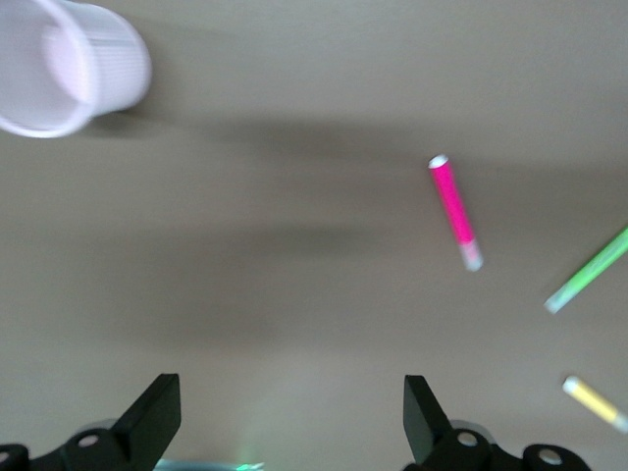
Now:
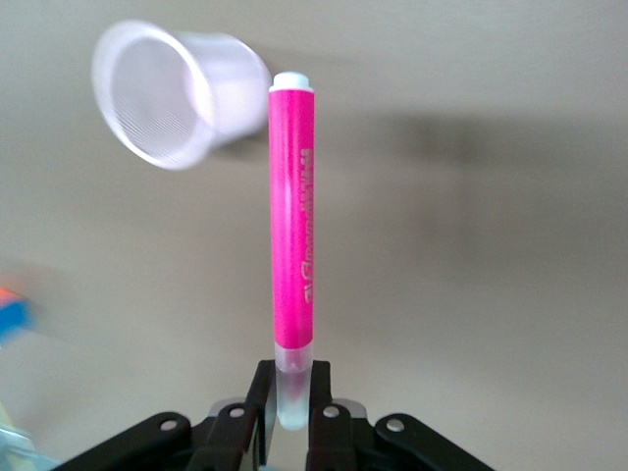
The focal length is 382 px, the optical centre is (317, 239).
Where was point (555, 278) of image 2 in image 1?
[411, 224]
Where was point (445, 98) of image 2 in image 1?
[315, 74]
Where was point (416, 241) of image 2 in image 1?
[300, 204]
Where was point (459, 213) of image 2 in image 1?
[334, 175]
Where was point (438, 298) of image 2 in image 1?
[322, 255]
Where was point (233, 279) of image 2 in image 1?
[116, 265]
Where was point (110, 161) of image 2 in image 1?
out of view
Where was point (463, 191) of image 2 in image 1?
[336, 156]
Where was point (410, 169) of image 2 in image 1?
[290, 138]
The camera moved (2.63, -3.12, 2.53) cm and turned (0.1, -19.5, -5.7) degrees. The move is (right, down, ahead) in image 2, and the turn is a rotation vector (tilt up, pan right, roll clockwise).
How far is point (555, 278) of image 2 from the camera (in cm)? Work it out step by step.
Same point in image 1: (411, 224)
Lens distortion: small
Without the rotation = (411, 224) rotated by (-0.1, 19.5, 5.7) degrees = (569, 240)
Parallax in y = 240 − 278 = -38 px
Pixels from centre = 240 − 239 = 1 px
Depth = (focal length × move down − pixels from centre × move ahead) ÷ parallax = (382 × (-3.12) − 1 × 2.53) ÷ (-38) = (-1191.84 − 2.53) ÷ (-38) = -1194.37 ÷ (-38) = 31.4 cm
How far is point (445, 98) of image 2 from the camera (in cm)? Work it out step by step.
Same point in image 1: (315, 74)
Lens distortion: small
Without the rotation = (315, 74) rotated by (-0.1, 19.5, 5.7) degrees = (468, 71)
Parallax in y = 71 − 98 = -27 px
Pixels from centre = 71 − 239 = -168 px
Depth = (focal length × move down − pixels from centre × move ahead) ÷ parallax = (382 × (-3.12) − (-168) × 2.53) ÷ (-27) = (-1191.84 − (-425.04)) ÷ (-27) = -766.8 ÷ (-27) = 28.4 cm
